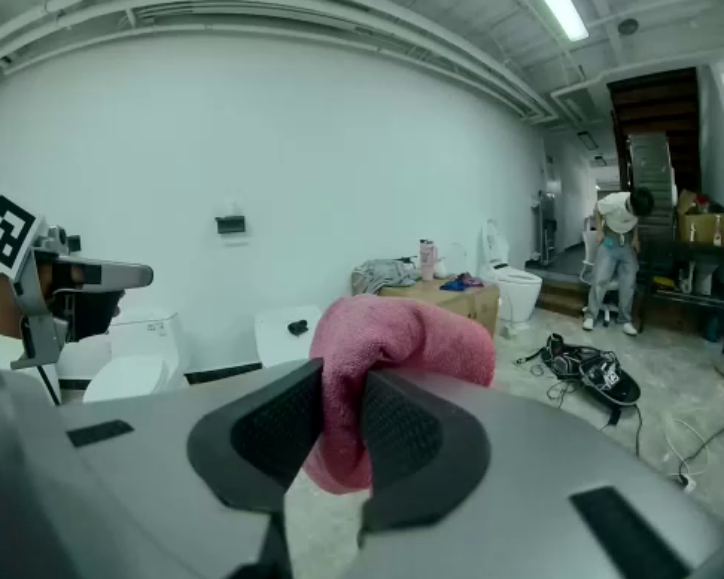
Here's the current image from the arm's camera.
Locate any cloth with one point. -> [383, 352]
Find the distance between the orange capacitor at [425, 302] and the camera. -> I can't spot any orange capacitor.
